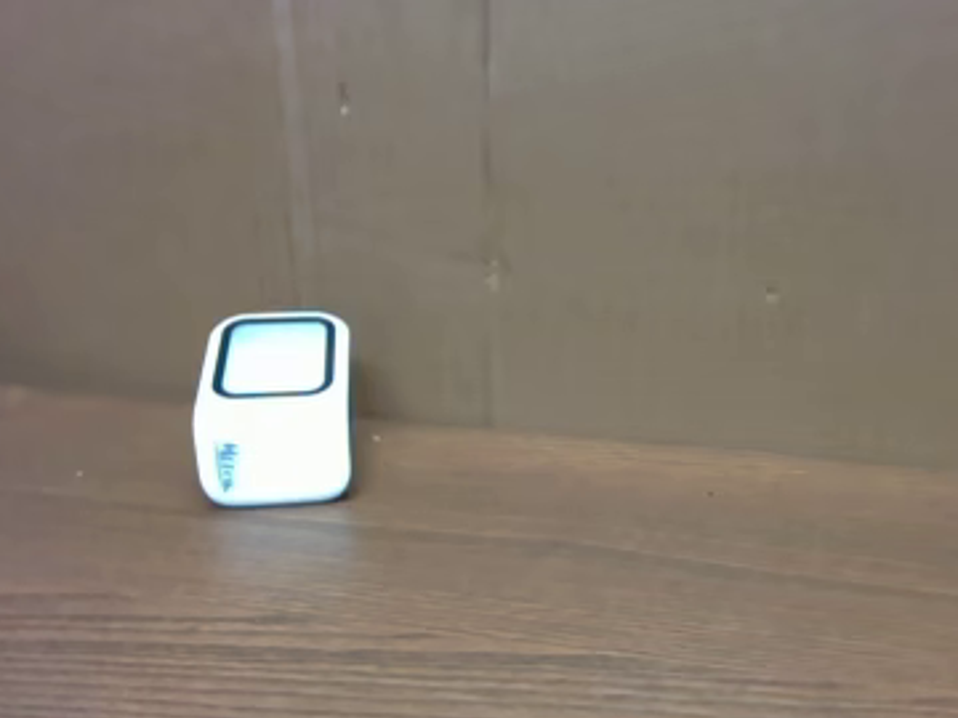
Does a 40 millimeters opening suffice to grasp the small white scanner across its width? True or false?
False.
